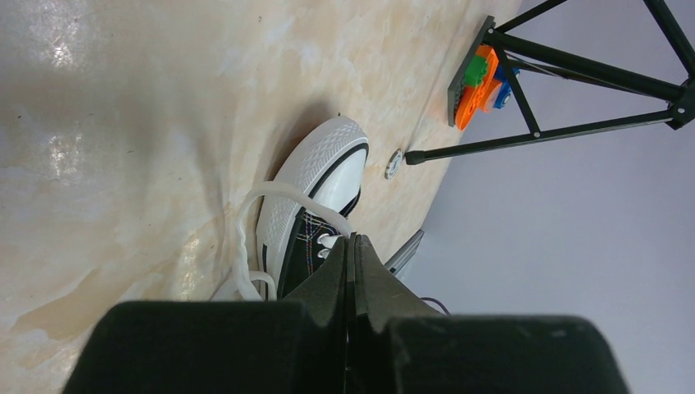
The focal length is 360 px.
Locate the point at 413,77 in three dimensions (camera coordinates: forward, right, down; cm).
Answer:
(36.3, 6.2, -12.2)

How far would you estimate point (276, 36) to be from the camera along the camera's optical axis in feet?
0.56

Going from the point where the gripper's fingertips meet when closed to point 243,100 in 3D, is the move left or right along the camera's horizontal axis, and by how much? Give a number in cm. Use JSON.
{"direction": "left", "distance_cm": 5.3}

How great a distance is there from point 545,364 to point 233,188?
0.19 meters

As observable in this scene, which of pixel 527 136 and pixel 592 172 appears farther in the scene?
pixel 592 172

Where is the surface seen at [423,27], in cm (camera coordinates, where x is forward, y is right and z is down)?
(32.5, 6.4, -15.6)

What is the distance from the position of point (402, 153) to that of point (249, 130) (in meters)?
0.29

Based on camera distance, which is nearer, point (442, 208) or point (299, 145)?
point (299, 145)

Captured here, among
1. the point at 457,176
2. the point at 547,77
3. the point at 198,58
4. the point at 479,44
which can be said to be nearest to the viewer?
the point at 198,58

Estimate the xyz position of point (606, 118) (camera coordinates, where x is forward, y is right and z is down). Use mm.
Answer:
(703, 507, -157)

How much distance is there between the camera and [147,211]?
153 mm

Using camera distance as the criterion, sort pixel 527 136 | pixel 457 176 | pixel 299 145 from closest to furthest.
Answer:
pixel 299 145, pixel 527 136, pixel 457 176

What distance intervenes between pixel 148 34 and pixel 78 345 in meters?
0.14

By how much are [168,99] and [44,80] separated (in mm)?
40

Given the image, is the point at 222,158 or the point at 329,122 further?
the point at 329,122

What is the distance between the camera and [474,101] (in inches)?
22.10

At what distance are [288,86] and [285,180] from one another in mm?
54

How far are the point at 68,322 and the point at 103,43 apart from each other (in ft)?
0.37

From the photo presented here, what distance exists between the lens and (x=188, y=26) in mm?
131

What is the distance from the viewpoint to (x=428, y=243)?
3.208ft

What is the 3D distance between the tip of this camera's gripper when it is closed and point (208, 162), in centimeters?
8.2

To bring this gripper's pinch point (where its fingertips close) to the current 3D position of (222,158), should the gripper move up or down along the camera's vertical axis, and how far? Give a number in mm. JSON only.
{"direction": "up", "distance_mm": 39}

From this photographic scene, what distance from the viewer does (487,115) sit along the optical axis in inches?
31.93

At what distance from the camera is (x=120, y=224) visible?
14.4 centimetres

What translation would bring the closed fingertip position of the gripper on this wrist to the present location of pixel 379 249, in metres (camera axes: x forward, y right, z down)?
(0.452, 0.045, 0.069)

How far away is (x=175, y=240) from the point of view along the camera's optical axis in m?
0.18

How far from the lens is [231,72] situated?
0.521 ft
